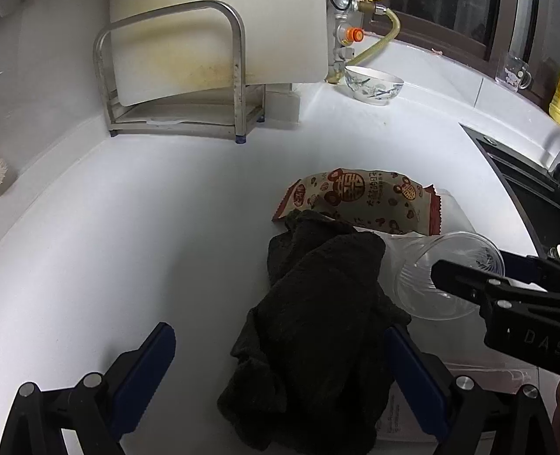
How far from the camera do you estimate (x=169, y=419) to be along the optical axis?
0.10m

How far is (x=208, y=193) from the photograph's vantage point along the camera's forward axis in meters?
0.23

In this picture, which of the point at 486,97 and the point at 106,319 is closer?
the point at 106,319

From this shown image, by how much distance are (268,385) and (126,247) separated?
150 mm

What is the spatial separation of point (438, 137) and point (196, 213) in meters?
0.41

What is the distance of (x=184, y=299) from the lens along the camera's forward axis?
153mm

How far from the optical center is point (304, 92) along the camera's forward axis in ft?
1.16

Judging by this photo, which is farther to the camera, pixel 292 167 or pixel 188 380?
pixel 292 167

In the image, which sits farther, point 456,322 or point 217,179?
point 217,179

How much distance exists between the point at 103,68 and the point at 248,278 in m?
0.34

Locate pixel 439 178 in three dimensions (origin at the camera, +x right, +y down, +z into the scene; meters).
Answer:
(0.191, -0.063, 0.279)

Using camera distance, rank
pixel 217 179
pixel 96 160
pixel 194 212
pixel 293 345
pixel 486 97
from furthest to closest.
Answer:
pixel 486 97, pixel 96 160, pixel 217 179, pixel 194 212, pixel 293 345

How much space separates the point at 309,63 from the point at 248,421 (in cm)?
28.7

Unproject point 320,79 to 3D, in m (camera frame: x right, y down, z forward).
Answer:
(0.041, -0.152, 0.242)

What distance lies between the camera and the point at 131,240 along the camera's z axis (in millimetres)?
184

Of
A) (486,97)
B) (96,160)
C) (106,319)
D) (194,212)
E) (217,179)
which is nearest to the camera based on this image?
(106,319)

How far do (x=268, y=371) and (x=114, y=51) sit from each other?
397mm

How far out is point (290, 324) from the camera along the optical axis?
111 millimetres

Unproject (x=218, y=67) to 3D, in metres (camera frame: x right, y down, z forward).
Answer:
(-0.065, -0.171, 0.243)

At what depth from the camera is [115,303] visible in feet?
0.48

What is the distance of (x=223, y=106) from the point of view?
1.014 ft

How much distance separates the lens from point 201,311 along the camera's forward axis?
0.15m

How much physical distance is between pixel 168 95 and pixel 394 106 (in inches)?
16.55
